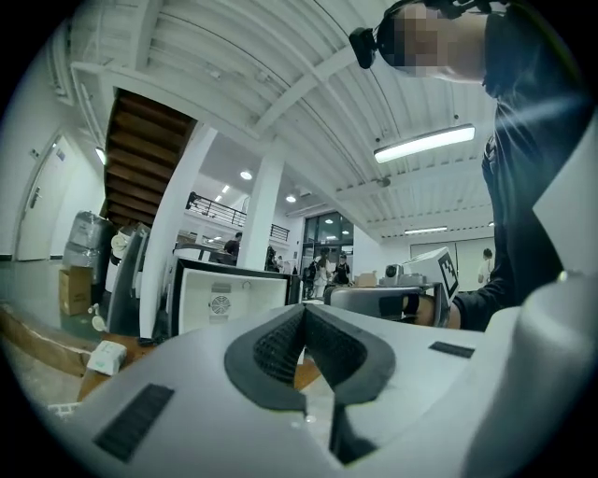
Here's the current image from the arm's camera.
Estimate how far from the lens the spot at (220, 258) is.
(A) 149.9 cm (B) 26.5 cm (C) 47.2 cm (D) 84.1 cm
A
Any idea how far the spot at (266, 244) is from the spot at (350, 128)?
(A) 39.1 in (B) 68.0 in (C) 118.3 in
B
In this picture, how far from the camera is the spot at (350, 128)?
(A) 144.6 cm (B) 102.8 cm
A
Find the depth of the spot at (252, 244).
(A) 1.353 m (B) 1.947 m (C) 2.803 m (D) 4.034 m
A
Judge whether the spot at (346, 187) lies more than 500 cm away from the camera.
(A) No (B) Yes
A
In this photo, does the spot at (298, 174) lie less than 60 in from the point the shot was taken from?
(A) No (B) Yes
A
